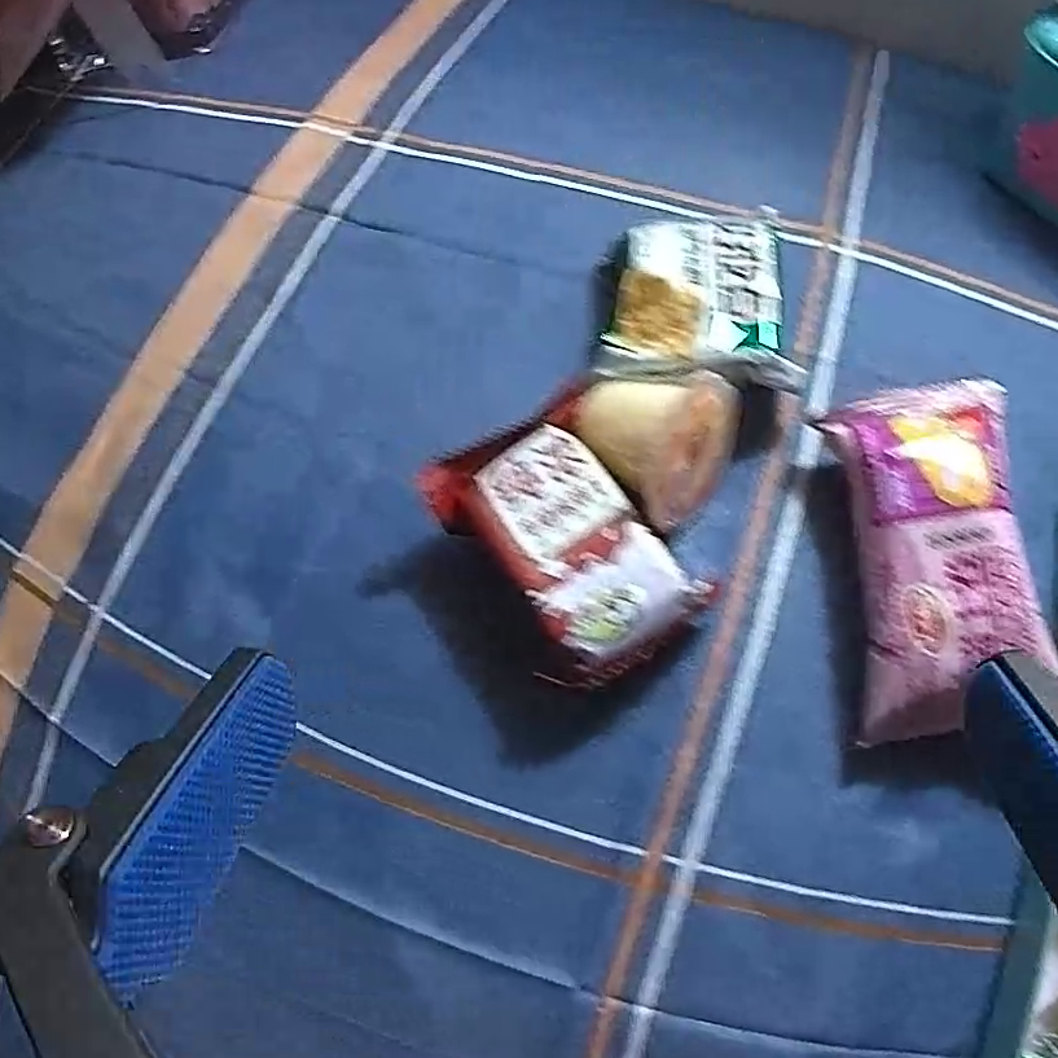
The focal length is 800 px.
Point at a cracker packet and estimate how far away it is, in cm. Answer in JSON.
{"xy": [696, 295], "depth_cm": 25.3}
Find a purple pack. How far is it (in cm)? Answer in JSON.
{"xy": [926, 459], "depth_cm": 21.9}
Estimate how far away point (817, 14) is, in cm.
37.0
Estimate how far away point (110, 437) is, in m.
0.248
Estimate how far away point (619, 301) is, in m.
0.259
